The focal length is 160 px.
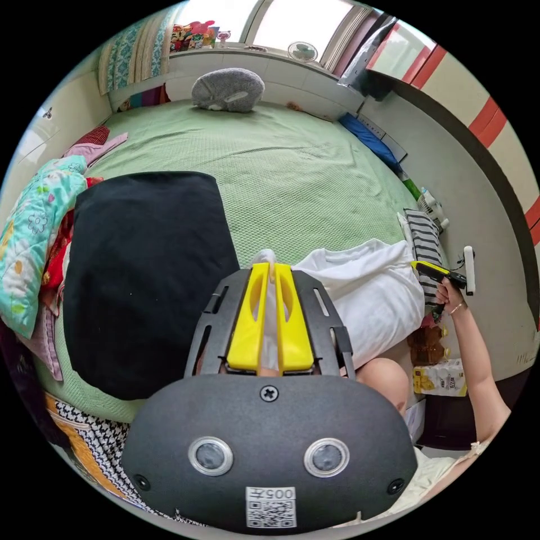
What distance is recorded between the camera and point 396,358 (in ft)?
1.221

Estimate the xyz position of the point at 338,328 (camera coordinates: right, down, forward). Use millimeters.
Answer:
(35, 29, 76)

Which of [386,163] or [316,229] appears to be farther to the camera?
[386,163]

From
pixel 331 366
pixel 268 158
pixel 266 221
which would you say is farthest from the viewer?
pixel 268 158

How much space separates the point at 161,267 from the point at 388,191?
92.2cm

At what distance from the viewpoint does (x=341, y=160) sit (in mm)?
564

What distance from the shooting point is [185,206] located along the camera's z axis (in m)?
0.217

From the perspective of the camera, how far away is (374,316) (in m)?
0.328

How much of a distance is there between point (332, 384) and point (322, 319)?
0.037 metres

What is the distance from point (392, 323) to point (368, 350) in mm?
102

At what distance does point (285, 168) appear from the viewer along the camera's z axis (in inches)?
16.85

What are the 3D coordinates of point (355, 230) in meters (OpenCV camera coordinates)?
(0.239, -0.122, 0.407)

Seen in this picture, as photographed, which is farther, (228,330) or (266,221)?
(266,221)

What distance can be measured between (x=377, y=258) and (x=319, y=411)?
0.449 meters

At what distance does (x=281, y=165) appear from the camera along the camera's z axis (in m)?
0.430

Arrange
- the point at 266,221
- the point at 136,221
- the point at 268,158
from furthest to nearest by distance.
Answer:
the point at 268,158 > the point at 266,221 > the point at 136,221

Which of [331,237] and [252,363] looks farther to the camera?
[331,237]

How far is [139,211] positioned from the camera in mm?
167

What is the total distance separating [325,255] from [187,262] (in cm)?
28.9

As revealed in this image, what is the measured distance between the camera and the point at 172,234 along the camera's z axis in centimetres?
19.3

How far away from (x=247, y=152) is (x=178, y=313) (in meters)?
0.508

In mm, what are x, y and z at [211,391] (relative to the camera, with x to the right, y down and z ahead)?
(-22, 43, 45)

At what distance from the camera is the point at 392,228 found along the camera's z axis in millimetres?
467
